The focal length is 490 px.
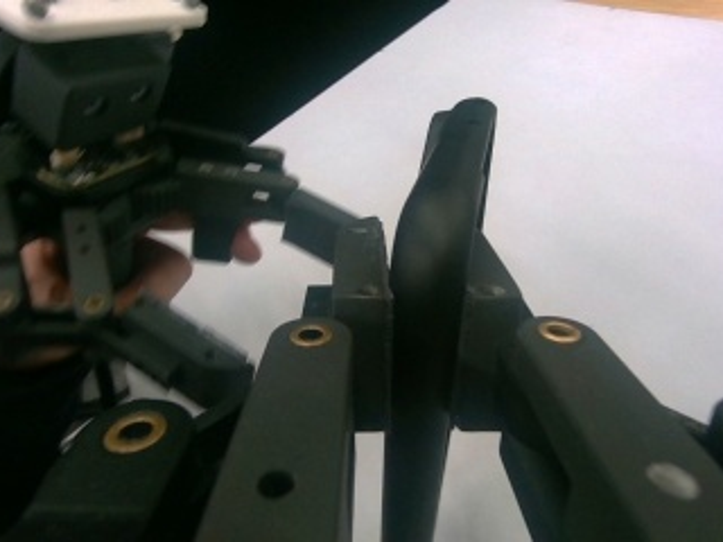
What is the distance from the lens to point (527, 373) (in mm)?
69

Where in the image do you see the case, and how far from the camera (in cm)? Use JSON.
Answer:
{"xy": [434, 260], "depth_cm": 7.7}

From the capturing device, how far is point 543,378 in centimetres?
6.4

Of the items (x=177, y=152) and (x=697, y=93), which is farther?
(x=697, y=93)

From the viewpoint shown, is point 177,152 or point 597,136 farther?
point 597,136

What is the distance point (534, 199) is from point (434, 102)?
165 millimetres

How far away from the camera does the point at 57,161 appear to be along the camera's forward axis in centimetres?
17.1

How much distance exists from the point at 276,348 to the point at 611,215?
0.264 metres

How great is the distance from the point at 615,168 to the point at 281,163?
0.689ft

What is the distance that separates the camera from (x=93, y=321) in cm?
13.6

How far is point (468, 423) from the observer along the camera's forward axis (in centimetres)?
8.7

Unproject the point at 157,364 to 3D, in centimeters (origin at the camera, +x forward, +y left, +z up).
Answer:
(13.7, 5.7, -2.6)

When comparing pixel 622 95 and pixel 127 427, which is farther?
pixel 622 95

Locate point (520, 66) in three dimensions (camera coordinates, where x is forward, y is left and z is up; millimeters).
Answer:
(413, -135, 174)

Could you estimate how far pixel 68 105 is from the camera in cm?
15.7

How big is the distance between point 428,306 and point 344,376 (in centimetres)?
2.0

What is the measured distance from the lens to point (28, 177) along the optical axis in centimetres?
16.4

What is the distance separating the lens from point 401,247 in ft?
0.263
